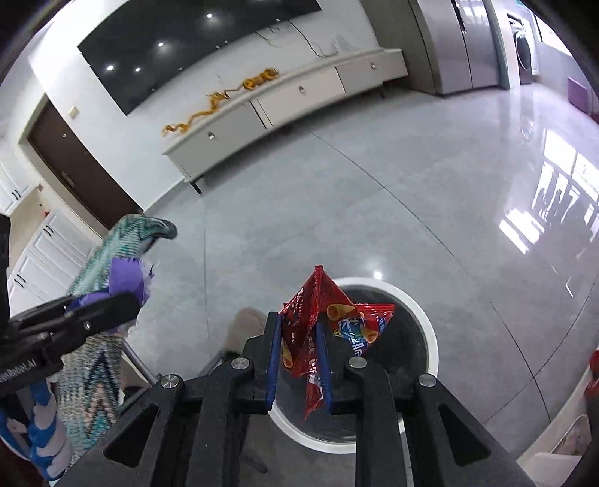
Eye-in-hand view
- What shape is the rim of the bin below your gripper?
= round
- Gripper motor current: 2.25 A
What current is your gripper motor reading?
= My gripper motor current reads 2.25 A.
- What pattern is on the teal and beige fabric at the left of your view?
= a zigzag pattern
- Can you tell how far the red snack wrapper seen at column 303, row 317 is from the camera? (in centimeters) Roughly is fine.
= 12
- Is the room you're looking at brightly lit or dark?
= brightly lit
